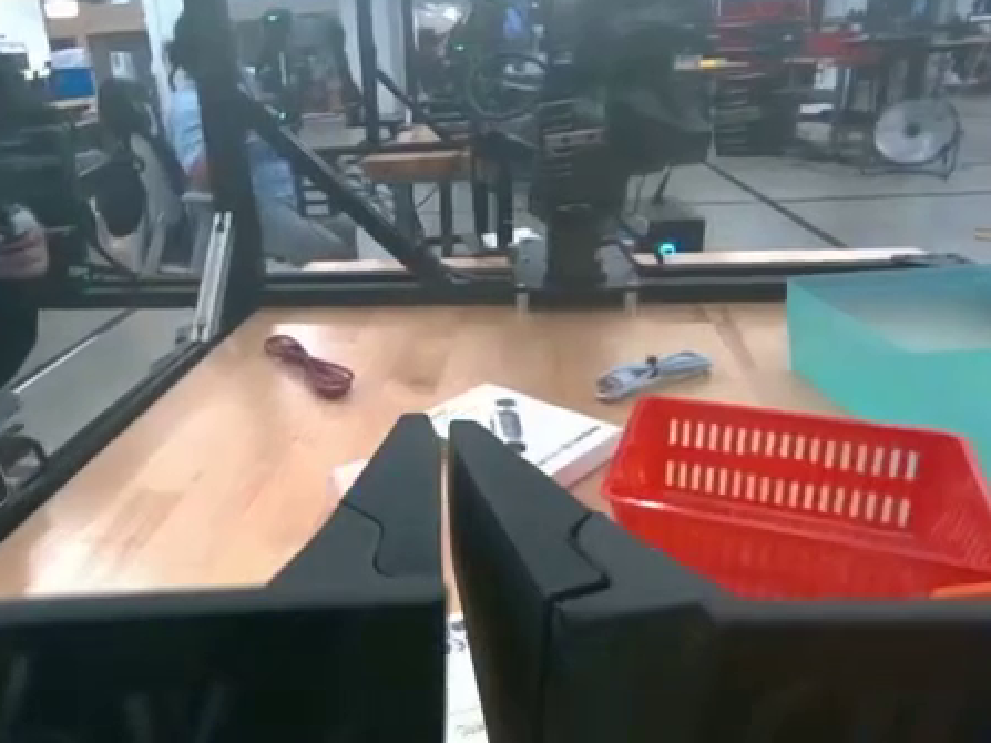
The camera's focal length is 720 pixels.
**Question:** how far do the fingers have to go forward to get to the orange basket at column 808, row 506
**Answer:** 229 mm

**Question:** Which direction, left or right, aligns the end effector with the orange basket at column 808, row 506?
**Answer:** right

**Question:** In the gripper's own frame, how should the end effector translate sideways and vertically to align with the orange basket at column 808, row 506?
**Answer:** right: 207 mm / down: 159 mm

